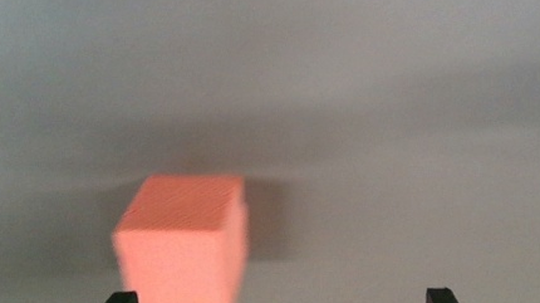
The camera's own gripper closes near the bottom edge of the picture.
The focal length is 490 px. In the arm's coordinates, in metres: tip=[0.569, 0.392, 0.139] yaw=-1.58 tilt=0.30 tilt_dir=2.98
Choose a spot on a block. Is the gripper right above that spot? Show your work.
Block: pixel (180, 236)
Going straight down, the gripper lands at: (306, 118)
Gap right in the picture ≈ -0.066 m
Gap up in the picture ≈ -0.042 m
Picture right, in the arm's axes = (cos(yaw), sin(yaw)) = (cos(-1.58), sin(-1.58)) = (-0.009, -1.000)
Picture up, in the arm's axes = (-sin(yaw), cos(yaw)) = (1.000, -0.009)
Move = gap right × picture right + gap up × picture up = -0.066 × (-0.009, -1.000) + (-0.042) × (1.000, -0.009) = (-0.041, 0.066) m
New position = tip + move = (0.569, 0.392) + (-0.041, 0.066) = (0.528, 0.458) m
Distance to move = √((-0.041)² + 0.066²) = 0.078 m
Lined up (within 0.02 m)? 0.078 ≥ 0.02, so no
